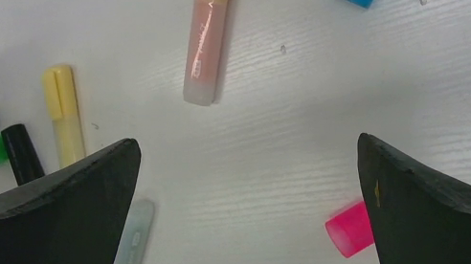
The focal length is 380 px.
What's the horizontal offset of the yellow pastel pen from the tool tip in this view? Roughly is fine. Left 0.16 metres
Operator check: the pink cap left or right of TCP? Right
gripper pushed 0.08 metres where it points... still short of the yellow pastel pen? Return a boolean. True
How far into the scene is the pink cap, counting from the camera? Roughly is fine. Around 0.25 metres
